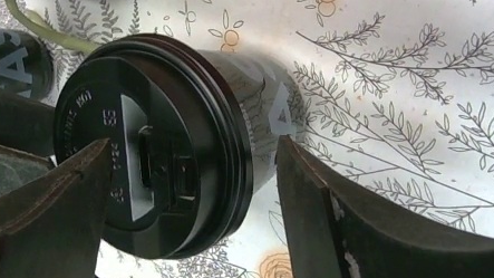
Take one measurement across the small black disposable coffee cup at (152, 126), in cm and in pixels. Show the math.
Real span ≈ 8.4 cm
Edges: (74, 73), (252, 194)
Apparent span = √((252 - 74)² + (194 - 73)²) = 215 px
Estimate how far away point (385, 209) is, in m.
0.104
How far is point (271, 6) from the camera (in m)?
0.234
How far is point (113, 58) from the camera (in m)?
0.164
